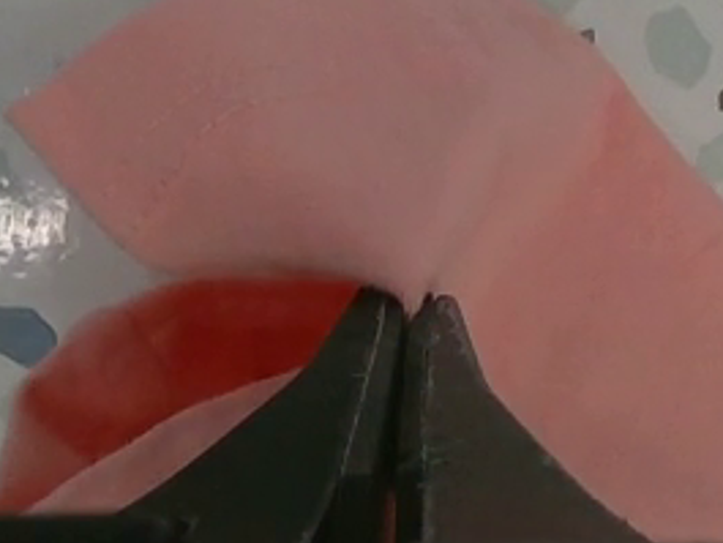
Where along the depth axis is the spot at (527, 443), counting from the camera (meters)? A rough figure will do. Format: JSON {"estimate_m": 0.09}
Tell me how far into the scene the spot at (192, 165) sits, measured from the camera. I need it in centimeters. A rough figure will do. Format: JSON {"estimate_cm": 18}
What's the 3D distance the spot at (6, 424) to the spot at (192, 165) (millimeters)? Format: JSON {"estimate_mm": 83}
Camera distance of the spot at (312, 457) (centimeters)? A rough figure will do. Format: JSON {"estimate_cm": 9}
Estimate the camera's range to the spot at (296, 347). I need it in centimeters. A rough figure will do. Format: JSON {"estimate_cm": 18}
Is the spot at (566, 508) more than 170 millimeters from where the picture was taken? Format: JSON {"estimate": false}
